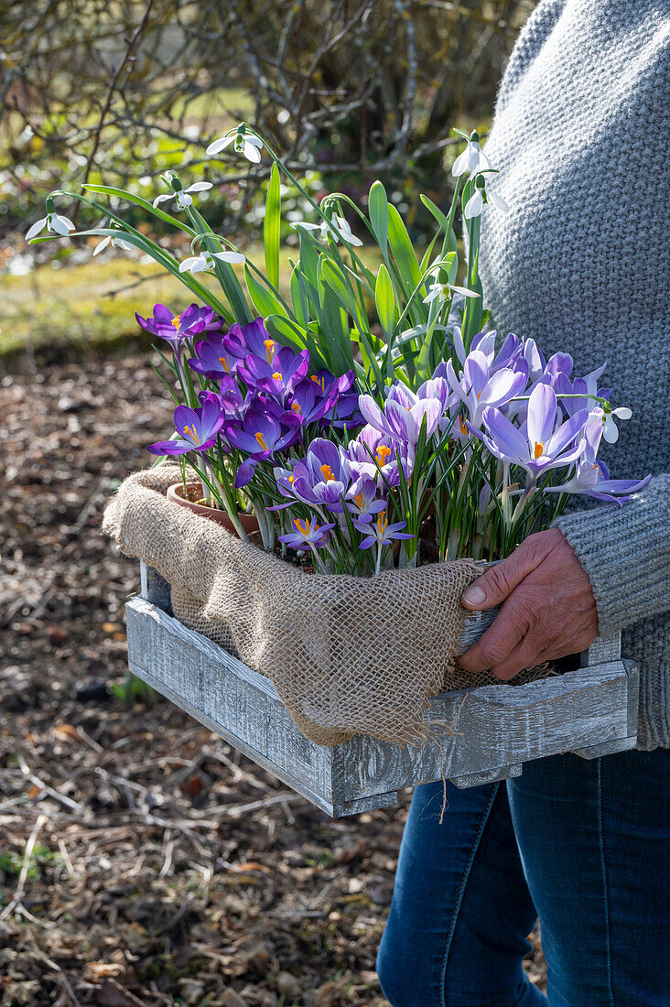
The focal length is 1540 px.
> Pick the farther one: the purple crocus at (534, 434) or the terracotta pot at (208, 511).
terracotta pot
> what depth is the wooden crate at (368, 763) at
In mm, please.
1105
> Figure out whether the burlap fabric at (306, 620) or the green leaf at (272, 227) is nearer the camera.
burlap fabric
